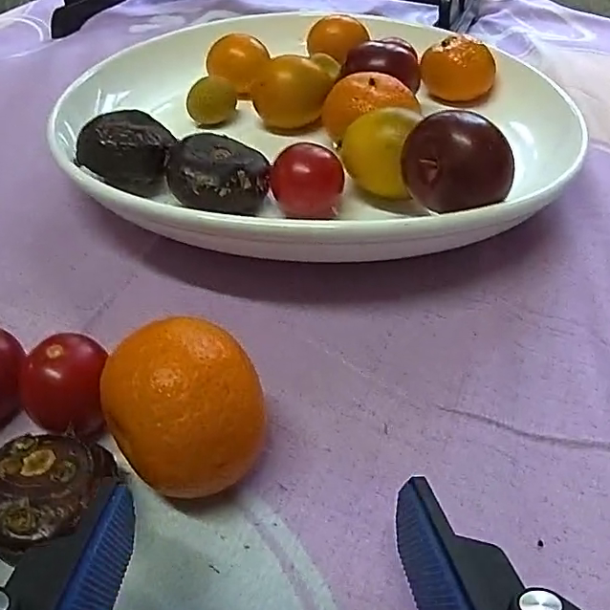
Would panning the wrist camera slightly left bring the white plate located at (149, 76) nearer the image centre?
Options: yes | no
yes
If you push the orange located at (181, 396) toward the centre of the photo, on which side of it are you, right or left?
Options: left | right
left
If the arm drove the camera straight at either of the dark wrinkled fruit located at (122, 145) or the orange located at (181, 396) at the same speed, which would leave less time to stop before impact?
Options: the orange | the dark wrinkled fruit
the orange
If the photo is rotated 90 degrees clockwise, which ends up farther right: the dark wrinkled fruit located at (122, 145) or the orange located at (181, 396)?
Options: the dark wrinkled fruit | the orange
the dark wrinkled fruit
